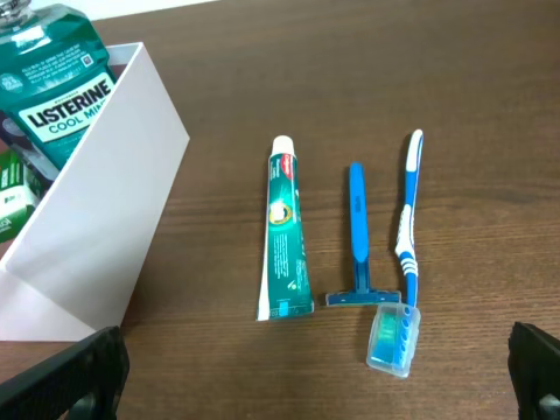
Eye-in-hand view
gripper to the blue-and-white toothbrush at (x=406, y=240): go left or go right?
Right
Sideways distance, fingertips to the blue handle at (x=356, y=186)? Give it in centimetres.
Right by 3.3 cm
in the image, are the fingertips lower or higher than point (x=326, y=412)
Higher
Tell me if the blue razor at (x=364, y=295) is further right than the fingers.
Yep
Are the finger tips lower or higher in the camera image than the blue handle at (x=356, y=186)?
Lower
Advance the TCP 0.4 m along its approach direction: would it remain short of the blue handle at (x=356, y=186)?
Nope
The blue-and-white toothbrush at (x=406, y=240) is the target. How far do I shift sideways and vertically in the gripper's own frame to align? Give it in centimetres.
Right by 6.1 cm, then down by 4.6 cm
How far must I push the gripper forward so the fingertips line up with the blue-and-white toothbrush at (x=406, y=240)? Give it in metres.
Approximately 0.137 m
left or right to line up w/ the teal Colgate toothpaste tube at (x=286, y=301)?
Left
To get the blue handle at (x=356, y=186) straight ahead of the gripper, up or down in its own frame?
Down
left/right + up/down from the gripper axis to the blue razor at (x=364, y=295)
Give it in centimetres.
Right by 3.3 cm, then down by 6.9 cm
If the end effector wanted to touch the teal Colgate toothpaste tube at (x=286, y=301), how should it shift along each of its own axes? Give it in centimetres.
Left by 1.3 cm, then down by 7.1 cm, then forward by 10.8 cm
